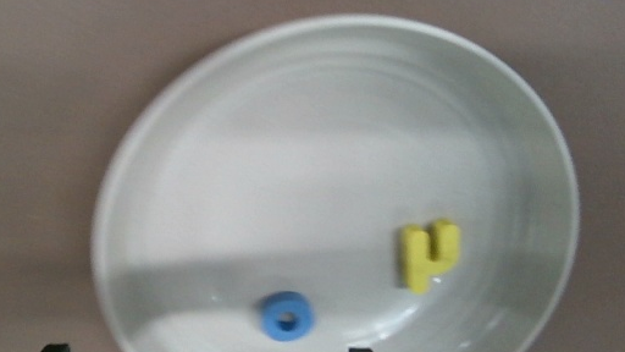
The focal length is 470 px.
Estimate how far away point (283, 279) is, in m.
0.221
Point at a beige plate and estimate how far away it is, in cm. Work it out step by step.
Position in the image: (217, 136)
Opposite edges: (101, 307), (567, 149)
Span in the image = sqrt((567 - 101)^2 + (307 - 149)^2) = 492 px
Real span ≈ 19.5 cm
Depth = focal length * real span / span in the image = 470 * 19.5 / 492 = 18.6 cm
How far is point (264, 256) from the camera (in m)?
0.217
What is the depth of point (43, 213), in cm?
21.0
